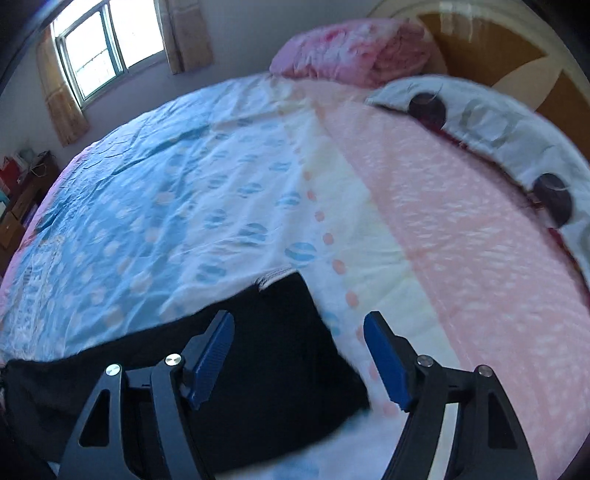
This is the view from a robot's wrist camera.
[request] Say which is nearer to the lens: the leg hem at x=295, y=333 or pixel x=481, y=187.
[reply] leg hem at x=295, y=333
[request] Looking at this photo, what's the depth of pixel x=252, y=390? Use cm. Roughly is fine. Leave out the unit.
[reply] 13
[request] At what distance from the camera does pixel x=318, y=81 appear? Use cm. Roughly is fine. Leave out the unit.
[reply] 53
